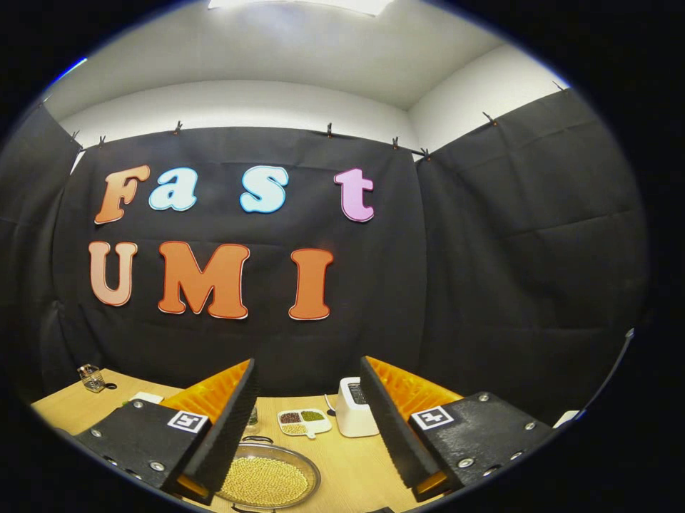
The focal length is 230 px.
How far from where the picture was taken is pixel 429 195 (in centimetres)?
116.1

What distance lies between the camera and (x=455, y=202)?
0.988 m

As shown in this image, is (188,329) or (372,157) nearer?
(188,329)

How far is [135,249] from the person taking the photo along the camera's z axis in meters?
0.598

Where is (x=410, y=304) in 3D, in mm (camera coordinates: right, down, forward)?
(315, 242, 985)

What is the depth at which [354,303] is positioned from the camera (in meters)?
0.923

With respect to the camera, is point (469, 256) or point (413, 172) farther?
point (413, 172)

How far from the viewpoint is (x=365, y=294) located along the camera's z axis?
0.945 m

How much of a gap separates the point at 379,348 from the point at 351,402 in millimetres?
444

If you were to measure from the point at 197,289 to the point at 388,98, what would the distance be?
2.452 meters

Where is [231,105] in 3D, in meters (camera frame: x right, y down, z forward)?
(-0.756, -1.307, 1.191)

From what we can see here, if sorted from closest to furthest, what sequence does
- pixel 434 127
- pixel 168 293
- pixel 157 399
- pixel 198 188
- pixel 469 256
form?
pixel 157 399 < pixel 168 293 < pixel 198 188 < pixel 469 256 < pixel 434 127

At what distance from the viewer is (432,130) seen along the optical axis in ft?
5.161

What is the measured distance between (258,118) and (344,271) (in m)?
1.342

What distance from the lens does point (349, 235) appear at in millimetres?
988

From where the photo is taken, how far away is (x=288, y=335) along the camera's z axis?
808 millimetres

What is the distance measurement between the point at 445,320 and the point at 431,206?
651 mm

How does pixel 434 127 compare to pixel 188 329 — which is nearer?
pixel 188 329

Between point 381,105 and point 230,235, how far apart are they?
2.109 metres

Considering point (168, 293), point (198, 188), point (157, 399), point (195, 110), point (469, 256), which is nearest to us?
point (157, 399)

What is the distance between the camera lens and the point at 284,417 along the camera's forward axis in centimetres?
52.1

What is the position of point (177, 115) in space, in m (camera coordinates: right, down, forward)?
(-1.115, -1.190, 1.005)

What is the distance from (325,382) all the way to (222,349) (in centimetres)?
44.6
